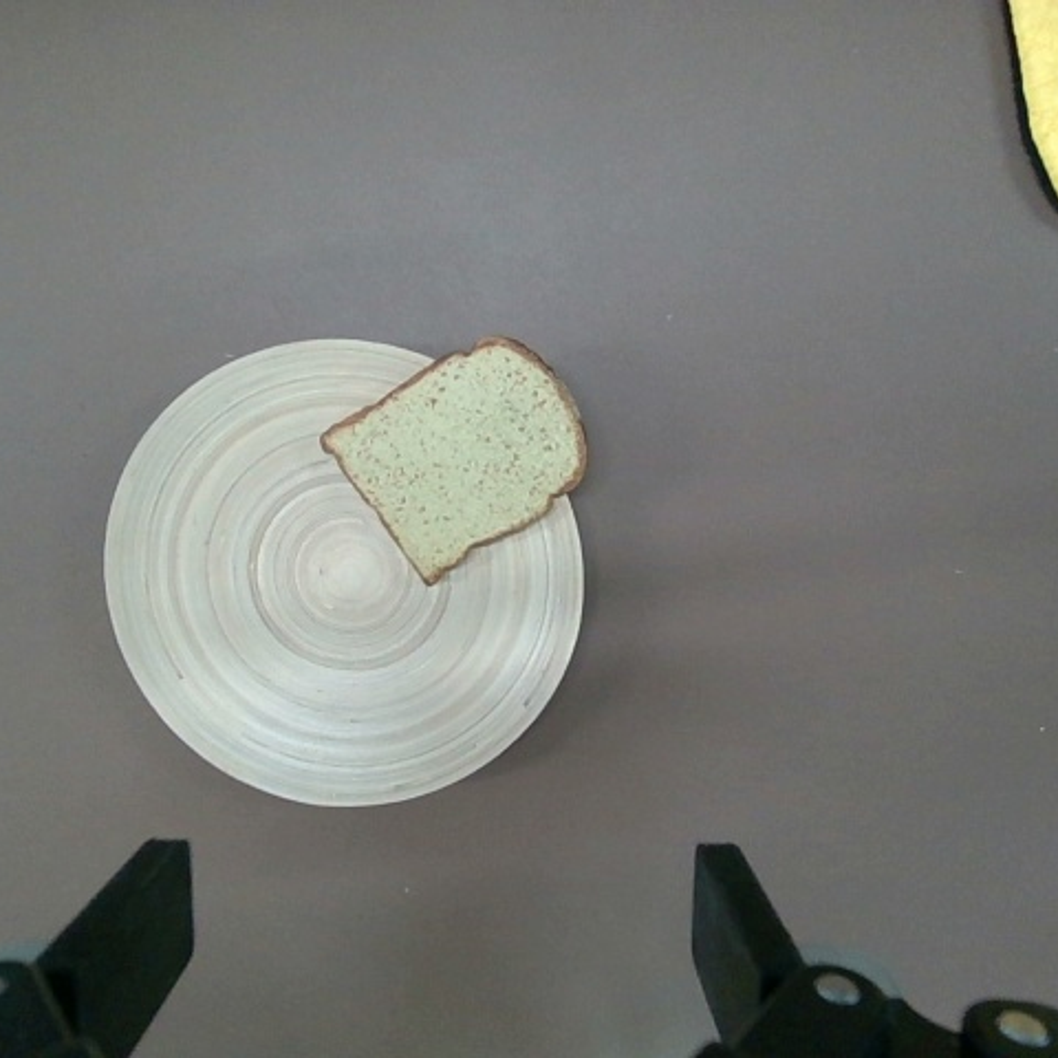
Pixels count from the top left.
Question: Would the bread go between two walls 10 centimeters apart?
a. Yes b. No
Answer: b. No

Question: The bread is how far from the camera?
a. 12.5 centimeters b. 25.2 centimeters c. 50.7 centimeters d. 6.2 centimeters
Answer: c. 50.7 centimeters

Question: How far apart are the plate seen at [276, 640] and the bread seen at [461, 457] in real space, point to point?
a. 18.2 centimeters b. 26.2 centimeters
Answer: a. 18.2 centimeters

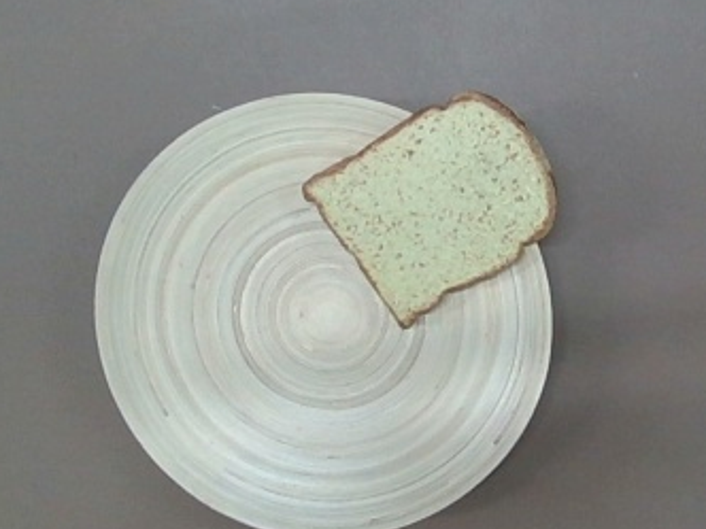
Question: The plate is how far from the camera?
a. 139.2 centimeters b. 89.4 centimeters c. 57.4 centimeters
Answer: c. 57.4 centimeters

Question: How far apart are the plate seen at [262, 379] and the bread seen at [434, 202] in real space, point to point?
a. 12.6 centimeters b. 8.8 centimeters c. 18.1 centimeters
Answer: c. 18.1 centimeters

